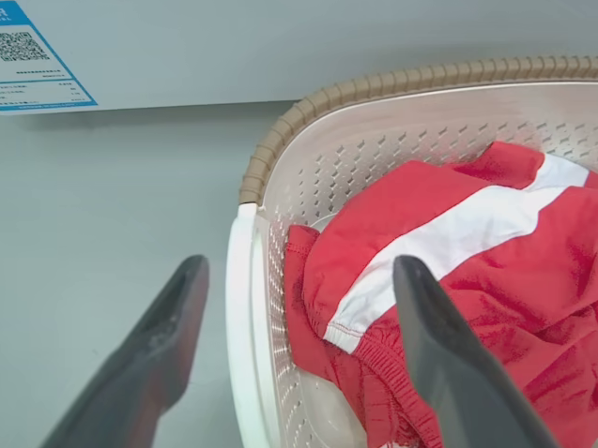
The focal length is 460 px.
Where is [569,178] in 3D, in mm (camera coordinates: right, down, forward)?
(172, -29, 288)

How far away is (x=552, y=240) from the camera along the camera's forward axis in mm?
264

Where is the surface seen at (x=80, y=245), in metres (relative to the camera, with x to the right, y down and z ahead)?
(-0.155, 0.015, 0.323)

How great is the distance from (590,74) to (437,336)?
8.39 inches

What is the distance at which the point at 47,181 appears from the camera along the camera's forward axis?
332mm

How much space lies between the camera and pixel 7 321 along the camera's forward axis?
0.304 meters

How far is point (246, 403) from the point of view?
0.170 metres

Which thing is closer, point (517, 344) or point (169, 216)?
point (517, 344)

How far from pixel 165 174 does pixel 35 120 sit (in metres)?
0.105

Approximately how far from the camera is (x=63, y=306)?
1.022ft

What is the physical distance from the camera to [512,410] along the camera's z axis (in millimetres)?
68

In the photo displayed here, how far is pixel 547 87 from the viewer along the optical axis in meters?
0.234

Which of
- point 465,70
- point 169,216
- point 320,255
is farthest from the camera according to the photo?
point 169,216

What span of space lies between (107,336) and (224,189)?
13.3 cm

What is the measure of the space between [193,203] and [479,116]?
0.661 feet

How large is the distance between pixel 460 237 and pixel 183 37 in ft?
0.637

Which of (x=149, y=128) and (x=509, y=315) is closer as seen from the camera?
(x=509, y=315)

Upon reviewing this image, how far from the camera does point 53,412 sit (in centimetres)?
29.1

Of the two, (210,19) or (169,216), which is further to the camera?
(169,216)

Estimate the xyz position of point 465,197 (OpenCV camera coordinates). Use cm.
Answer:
(9.5, -1.5, 26.1)

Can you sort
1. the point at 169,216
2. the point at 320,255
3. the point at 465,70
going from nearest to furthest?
the point at 465,70 → the point at 320,255 → the point at 169,216

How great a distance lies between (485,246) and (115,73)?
0.249m

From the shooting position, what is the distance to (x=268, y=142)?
0.205 m
